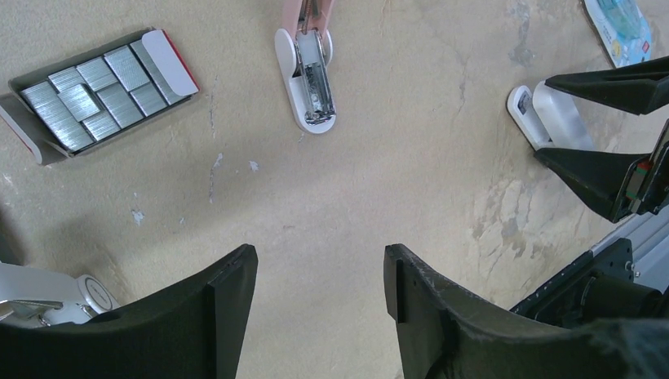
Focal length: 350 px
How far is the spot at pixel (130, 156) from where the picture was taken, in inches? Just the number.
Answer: 7.6
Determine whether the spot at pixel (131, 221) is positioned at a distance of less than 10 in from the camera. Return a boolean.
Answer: true
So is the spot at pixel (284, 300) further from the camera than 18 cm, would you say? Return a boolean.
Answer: true
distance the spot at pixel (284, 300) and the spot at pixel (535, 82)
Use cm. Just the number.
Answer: 30.8
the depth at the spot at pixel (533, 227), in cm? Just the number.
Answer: 36.2
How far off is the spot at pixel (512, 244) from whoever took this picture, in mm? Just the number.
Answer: 349
